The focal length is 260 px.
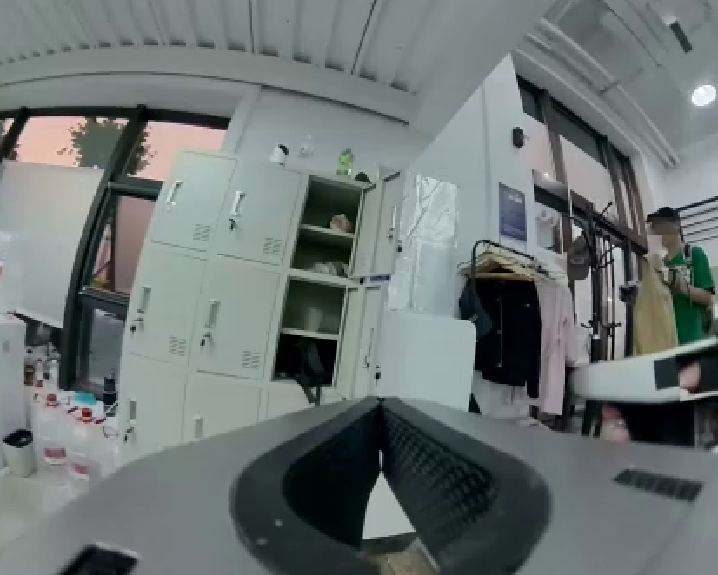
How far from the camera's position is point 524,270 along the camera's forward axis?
56.85 inches

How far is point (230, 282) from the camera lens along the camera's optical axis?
0.95m

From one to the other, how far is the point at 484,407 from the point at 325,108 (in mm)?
2309

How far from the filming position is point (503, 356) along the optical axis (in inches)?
57.89

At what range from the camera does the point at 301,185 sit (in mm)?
1056

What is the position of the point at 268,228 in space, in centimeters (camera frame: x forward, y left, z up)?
(100.6, 36.3, 23.4)

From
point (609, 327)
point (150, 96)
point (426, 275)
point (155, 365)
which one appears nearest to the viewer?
point (155, 365)

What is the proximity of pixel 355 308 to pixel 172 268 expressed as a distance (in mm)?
726

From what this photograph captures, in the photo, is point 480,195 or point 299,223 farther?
point 480,195

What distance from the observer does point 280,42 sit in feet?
4.24

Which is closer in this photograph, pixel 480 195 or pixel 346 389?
pixel 346 389

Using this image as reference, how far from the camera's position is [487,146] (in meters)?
1.93

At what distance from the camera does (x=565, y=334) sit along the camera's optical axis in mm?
1567

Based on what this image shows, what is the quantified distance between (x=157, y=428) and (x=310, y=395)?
0.63 metres

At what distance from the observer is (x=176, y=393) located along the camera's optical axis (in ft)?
2.81

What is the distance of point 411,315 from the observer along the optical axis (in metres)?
0.98

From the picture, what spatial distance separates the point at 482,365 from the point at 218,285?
1.52m

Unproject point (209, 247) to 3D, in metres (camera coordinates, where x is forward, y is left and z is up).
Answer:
(0.940, 0.582, 0.150)

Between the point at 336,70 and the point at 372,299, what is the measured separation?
67.32 inches

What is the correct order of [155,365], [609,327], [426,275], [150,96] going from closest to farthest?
[155,365], [426,275], [150,96], [609,327]

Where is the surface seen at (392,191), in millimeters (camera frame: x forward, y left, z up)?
(967, -127, 370)

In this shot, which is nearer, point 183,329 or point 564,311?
point 183,329

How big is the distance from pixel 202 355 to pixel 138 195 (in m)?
1.43
